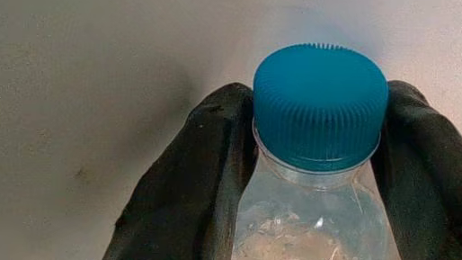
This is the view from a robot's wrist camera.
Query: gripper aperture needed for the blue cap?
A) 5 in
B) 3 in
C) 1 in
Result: C)
